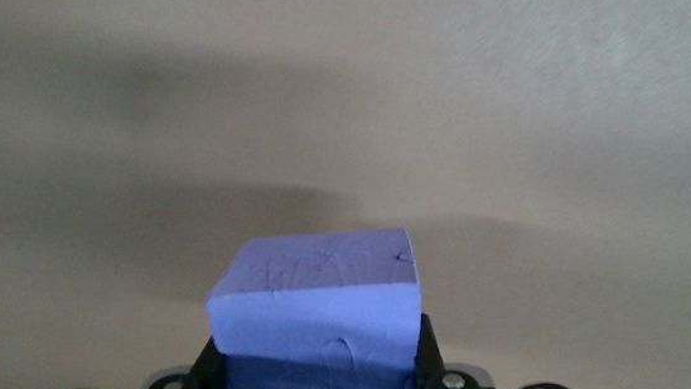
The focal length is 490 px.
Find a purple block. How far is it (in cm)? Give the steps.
Pixel: (314, 313)
Edges: (225, 354), (416, 341)
Span in pixels = sqrt((416 - 225)^2 + (354 - 341)^2) = 191 px
Physical span ≈ 5.0 cm
Distance = focal length * physical span / span in pixels = 490 * 5.0 / 191 = 12.8 cm
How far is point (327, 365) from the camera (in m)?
0.126
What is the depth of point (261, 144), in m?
0.238
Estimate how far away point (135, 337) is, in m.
0.262
